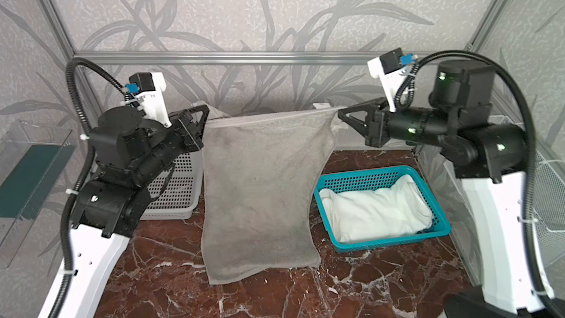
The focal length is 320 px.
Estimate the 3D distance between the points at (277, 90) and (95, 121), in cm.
65.4
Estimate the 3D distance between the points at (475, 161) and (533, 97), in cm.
56.9
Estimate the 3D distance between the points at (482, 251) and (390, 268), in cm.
52.9
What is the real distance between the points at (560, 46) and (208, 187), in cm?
86.6
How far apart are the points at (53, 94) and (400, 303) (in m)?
1.143
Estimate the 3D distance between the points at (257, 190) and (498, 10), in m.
0.810
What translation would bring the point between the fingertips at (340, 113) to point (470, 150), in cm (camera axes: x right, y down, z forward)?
11.4, 8.8, -19.5
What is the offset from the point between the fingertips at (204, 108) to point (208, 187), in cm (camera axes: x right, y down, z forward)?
-2.1, 15.4, 19.4
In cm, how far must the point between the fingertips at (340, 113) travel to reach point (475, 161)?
24.9
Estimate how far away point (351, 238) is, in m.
0.964
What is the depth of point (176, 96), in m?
1.105
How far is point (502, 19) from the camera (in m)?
0.861
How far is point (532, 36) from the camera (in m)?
0.780
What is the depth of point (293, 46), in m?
0.968
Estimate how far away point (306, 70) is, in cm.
103.9
